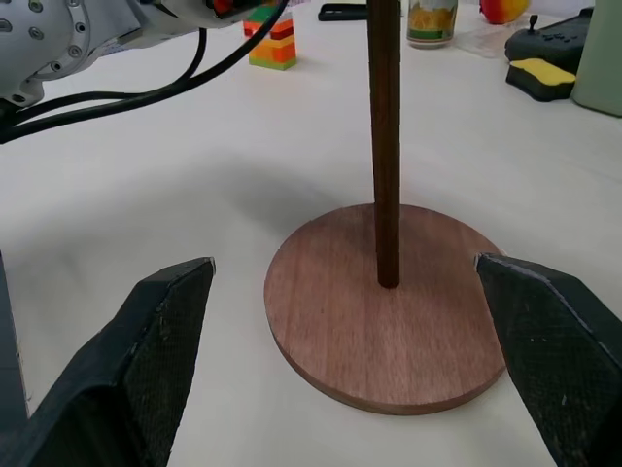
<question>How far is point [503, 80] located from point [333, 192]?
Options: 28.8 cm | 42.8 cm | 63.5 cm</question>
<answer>28.8 cm</answer>
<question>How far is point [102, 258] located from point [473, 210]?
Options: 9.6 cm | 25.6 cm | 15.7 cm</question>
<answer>25.6 cm</answer>
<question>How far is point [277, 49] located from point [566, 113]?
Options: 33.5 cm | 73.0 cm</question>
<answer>33.5 cm</answer>
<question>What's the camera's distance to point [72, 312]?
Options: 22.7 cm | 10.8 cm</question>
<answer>22.7 cm</answer>
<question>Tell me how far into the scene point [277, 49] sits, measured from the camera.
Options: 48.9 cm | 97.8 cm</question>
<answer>48.9 cm</answer>
